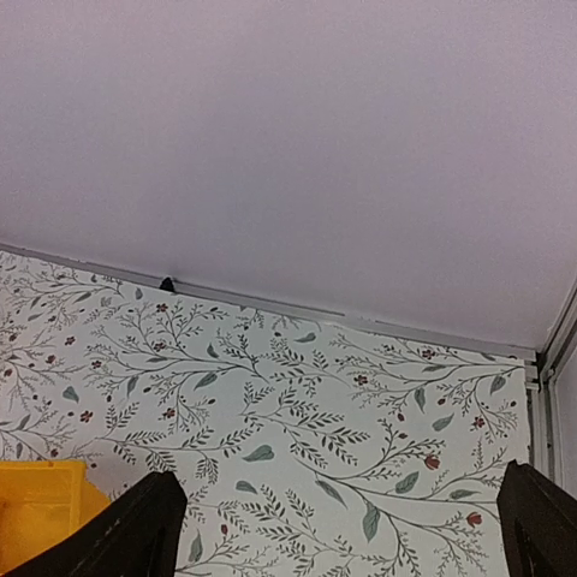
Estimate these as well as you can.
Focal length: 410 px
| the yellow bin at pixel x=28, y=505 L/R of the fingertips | Left |
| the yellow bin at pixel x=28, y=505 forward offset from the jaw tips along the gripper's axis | 11.5 cm |
